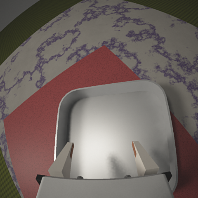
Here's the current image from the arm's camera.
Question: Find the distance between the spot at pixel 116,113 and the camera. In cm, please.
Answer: 22.9 cm

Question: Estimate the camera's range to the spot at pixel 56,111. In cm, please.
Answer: 27.0 cm

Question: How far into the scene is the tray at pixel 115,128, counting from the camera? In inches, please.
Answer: 8.6 in

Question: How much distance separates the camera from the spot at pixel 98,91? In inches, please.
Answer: 9.4 in

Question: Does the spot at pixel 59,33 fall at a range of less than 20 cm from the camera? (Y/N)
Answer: N

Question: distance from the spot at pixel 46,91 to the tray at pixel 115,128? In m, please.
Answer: 0.186 m

